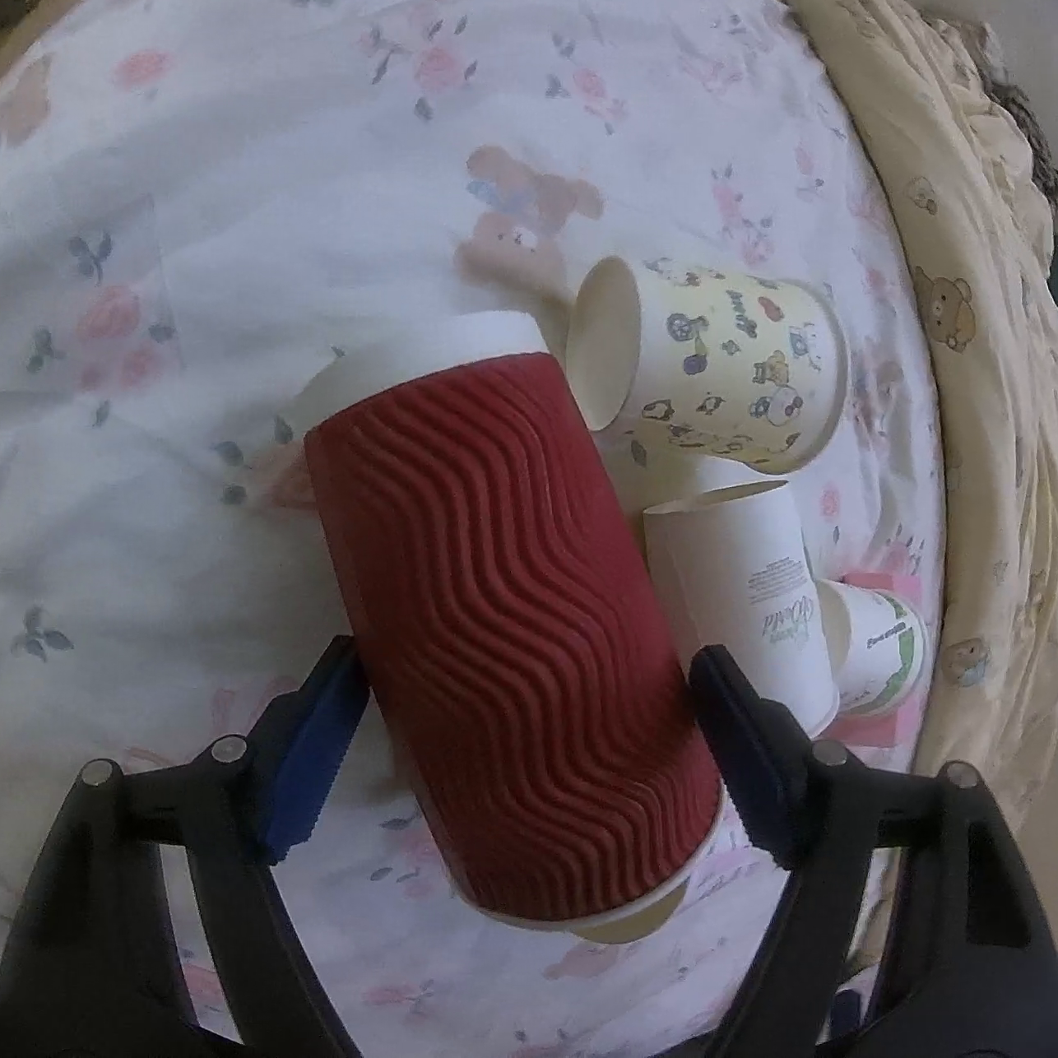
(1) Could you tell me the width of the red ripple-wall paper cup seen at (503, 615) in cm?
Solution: Something like 6.2 centimeters.
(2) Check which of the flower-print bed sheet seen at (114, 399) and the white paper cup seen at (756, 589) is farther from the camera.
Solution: The white paper cup, it's more distant.
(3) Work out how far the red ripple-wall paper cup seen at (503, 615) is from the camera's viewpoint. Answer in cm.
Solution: 8.6 centimeters, roughly.
